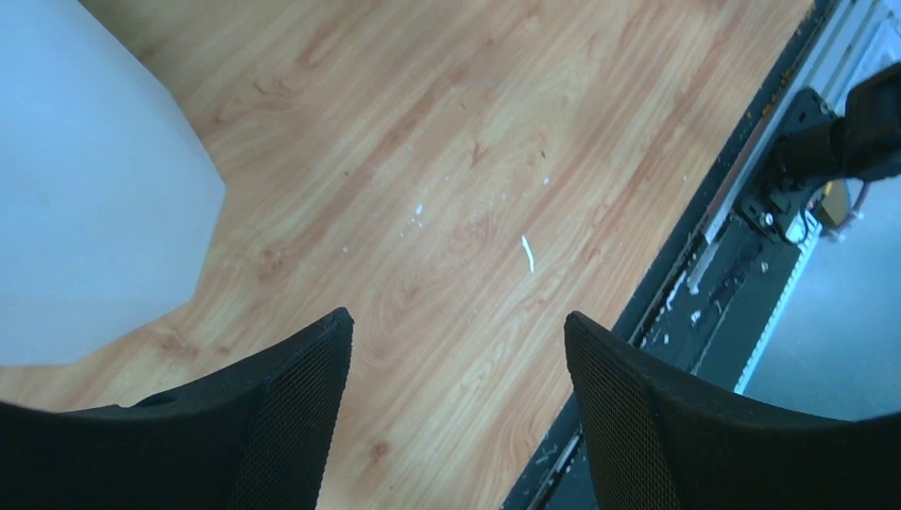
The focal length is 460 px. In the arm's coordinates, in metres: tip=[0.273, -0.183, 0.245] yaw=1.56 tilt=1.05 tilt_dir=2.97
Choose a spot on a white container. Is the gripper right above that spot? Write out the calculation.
White container: pixel (114, 188)
Going straight down, the gripper lands at: (380, 325)
Offset right in the picture: about -0.139 m
Offset up in the picture: about 0.057 m
Picture right, in the arm's axes = (cos(yaw), sin(yaw)) = (cos(1.56), sin(1.56)) = (0.011, 1.000)
Picture up, in the arm's axes = (-sin(yaw), cos(yaw)) = (-1.000, 0.011)
Move = offset right * picture right + offset up * picture up = -0.139 * (0.011, 1.000) + 0.057 * (-1.000, 0.011) = (-0.059, -0.138) m
Target = tip + move = (0.273, -0.183) + (-0.059, -0.138) = (0.214, -0.321) m
Distance to move = sqrt((-0.059)^2 + (-0.138)^2) = 0.150 m
Lined up (within 0.02 m)? 0.150 >= 0.02, so no
